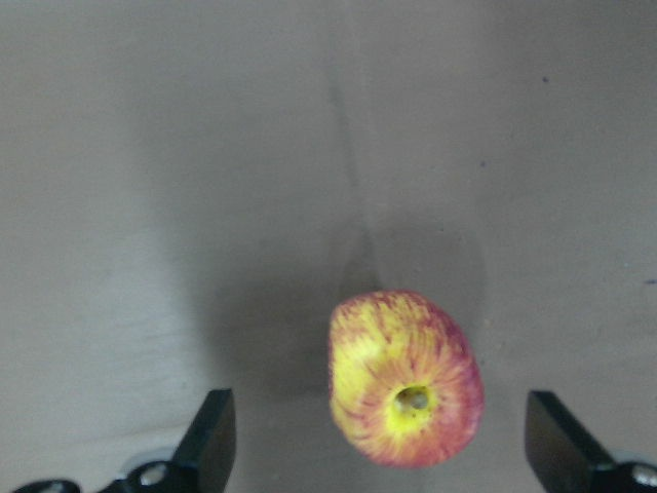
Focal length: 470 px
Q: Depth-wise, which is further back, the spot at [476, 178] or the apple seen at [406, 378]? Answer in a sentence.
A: The spot at [476, 178] is the farther one.
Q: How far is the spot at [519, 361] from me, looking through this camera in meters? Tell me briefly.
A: Roughly 0.265 m.
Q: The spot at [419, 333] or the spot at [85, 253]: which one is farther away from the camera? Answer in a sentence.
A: The spot at [85, 253] is more distant.
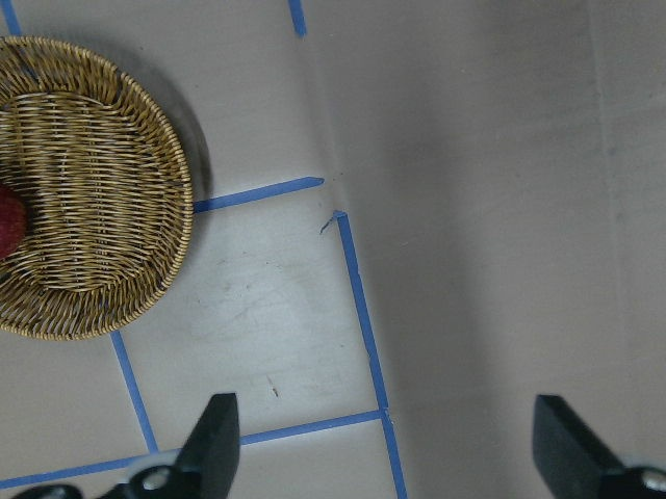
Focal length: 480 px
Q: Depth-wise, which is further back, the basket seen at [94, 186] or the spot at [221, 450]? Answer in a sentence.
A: The basket seen at [94, 186] is the farther one.
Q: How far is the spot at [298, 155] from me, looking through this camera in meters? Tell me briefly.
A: Roughly 0.417 m.
